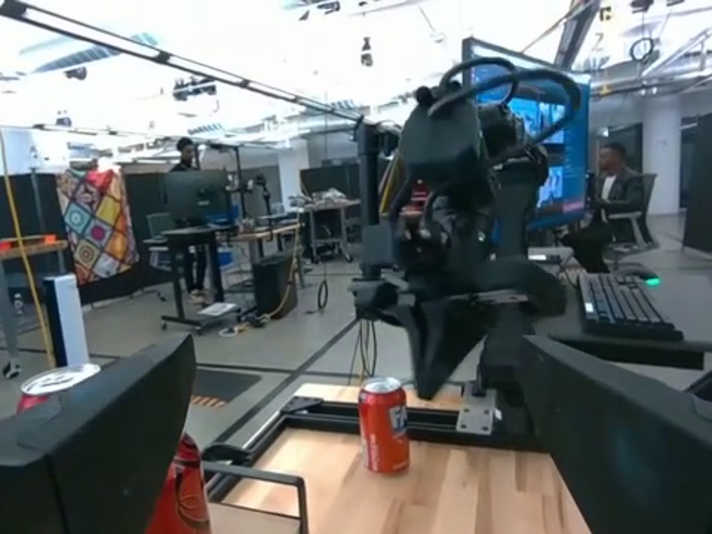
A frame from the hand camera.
what is distance between point (592, 436) and point (279, 239)
Give it in m. Digits only.
Answer:
5.53
depth from camera for point (46, 98)
Give it in m. Digits only.
Answer:
4.84
Which one is closer to the lens, point (592, 436) or point (98, 80), in this image?
Answer:
point (592, 436)
Is point (279, 239) or is point (229, 410) the farther one from the camera?
Answer:
point (279, 239)
Give me the direct distance from point (46, 98) to point (654, 284). Give it in m. Digits only.
Answer:
5.72
Estimate depth: point (654, 284). Give it in m. Digits only.
Answer:
1.23
Point (333, 402) — depth (m)? Digits only.
Answer:
0.85
Estimate the real-world distance between point (333, 402) and point (229, 410). Give it in m. Digits only.
Answer:
2.09
